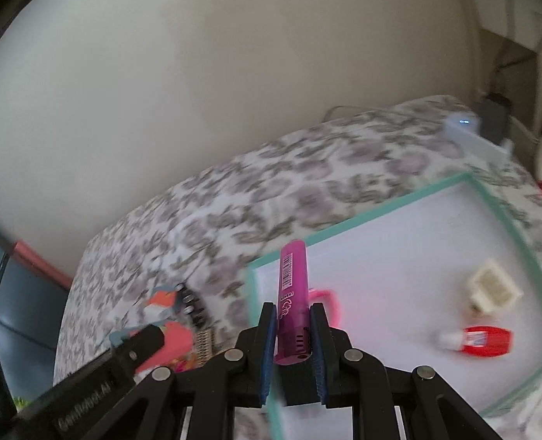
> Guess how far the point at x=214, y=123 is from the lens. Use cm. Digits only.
49.5
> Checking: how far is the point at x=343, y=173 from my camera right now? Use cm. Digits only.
33.7
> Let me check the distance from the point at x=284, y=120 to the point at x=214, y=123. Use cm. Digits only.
15.4
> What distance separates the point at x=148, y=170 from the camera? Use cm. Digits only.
58.7
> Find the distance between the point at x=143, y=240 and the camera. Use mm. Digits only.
510
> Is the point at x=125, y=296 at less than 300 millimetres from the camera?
nope
